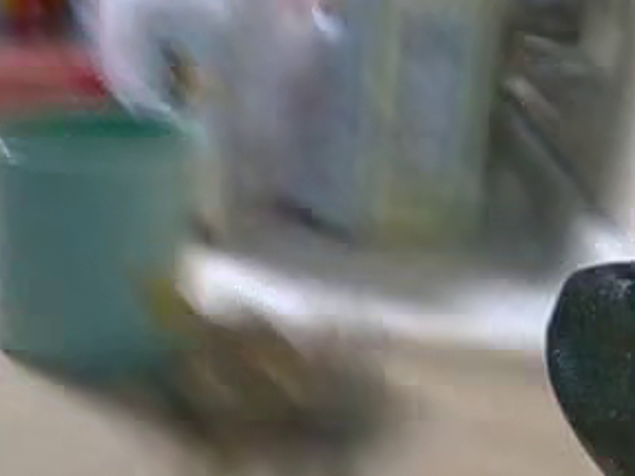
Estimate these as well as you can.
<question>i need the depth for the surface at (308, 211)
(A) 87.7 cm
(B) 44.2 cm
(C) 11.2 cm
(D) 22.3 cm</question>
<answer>(B)</answer>
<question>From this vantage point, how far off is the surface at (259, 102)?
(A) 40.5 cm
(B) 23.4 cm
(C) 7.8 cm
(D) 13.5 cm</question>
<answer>(A)</answer>
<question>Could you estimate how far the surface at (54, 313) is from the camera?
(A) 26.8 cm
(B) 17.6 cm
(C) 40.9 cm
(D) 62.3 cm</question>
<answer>(A)</answer>
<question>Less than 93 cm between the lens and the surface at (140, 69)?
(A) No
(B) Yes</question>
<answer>(B)</answer>
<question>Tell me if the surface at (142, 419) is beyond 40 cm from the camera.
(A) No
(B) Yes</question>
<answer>(A)</answer>
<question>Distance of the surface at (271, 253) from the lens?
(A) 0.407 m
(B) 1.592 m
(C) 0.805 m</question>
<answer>(A)</answer>
